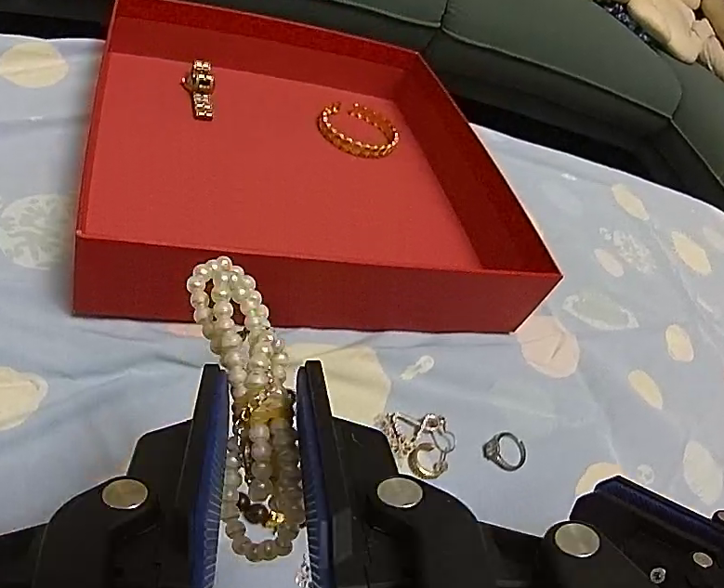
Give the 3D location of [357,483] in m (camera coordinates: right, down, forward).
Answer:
(0.000, 0.029, 0.086)

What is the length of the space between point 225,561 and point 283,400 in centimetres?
10.5

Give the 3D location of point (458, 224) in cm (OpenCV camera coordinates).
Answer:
(6.5, -4.5, 37.8)

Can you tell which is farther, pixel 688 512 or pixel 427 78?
pixel 427 78

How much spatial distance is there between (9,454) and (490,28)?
1.011 meters

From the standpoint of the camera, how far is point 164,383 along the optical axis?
0.729 feet

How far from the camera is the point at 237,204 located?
306mm

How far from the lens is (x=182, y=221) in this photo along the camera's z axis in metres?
0.282

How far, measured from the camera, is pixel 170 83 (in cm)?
35.7

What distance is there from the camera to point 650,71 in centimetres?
113.6

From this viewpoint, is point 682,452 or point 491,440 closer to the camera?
point 491,440

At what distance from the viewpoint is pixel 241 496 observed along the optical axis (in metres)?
0.114

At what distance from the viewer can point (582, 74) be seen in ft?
3.451

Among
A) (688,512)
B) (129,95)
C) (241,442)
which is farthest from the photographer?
(129,95)

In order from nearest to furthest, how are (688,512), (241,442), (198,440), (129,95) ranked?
(198,440)
(241,442)
(688,512)
(129,95)

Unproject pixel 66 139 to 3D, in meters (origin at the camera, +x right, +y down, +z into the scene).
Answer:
(-0.165, -0.086, 0.285)

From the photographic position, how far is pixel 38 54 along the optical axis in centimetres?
32.1

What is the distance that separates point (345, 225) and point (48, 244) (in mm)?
165

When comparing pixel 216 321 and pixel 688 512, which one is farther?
pixel 688 512

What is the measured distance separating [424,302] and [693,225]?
1.551 ft

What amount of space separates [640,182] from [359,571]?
61.8 cm

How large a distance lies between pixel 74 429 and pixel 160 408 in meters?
0.036

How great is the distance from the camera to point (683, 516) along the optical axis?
0.153 metres
